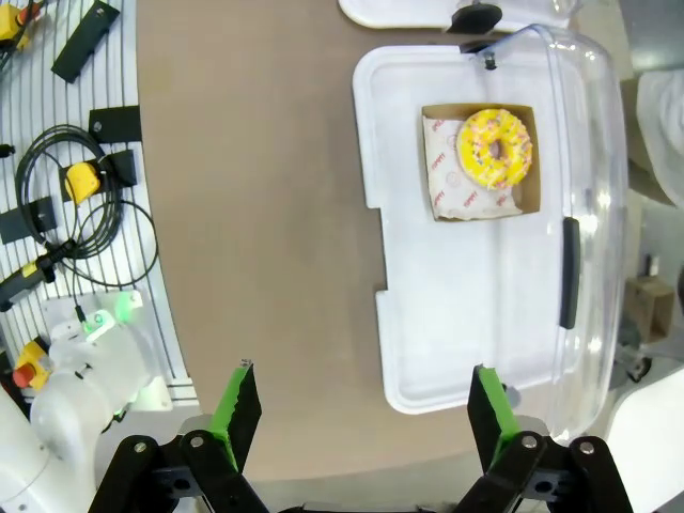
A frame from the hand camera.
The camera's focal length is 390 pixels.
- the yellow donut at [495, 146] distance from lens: 411 millimeters
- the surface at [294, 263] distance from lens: 459 millimeters
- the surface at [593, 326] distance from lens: 301 millimeters
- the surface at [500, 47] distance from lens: 361 millimeters
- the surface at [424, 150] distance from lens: 419 millimeters
